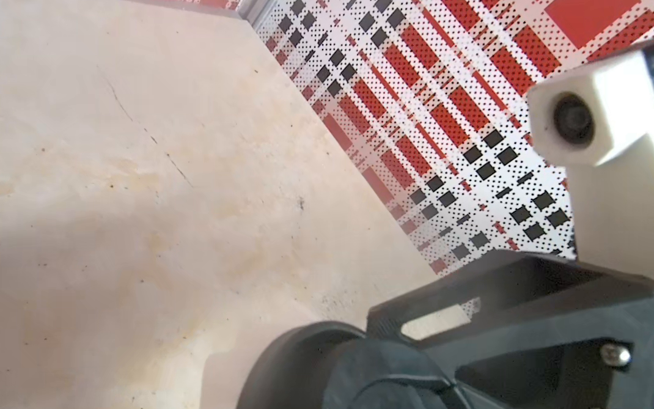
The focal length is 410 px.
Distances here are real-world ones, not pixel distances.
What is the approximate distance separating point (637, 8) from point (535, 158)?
19.0cm

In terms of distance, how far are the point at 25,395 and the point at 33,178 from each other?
14.5 centimetres

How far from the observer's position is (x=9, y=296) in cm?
21.4

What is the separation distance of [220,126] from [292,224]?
0.137m

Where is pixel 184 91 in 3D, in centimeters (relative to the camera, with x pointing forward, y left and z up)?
(46.5, 16.6, 12.1)

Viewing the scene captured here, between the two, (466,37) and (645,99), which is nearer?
(645,99)

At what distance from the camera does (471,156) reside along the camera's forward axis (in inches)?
27.36

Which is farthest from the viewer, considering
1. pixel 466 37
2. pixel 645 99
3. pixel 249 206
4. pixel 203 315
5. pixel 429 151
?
pixel 429 151

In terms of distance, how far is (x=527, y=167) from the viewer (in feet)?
2.196

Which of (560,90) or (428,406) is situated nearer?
(428,406)

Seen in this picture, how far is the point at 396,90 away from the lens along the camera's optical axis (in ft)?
2.360

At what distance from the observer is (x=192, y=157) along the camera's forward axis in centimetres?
40.9

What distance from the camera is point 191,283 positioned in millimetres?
319

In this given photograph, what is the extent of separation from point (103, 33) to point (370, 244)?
399 millimetres

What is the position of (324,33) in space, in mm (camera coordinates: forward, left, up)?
(746, 12, 271)

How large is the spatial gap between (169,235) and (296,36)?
21.14 inches

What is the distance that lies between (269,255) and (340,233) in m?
0.143

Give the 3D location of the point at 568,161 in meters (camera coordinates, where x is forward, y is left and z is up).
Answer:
(0.157, -0.079, 0.013)

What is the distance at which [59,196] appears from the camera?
0.901ft

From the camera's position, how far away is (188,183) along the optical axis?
383mm

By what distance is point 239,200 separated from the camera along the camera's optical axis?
1.394 ft

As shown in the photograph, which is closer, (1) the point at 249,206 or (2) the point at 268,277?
(2) the point at 268,277

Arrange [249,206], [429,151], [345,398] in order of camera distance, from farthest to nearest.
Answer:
[429,151], [249,206], [345,398]
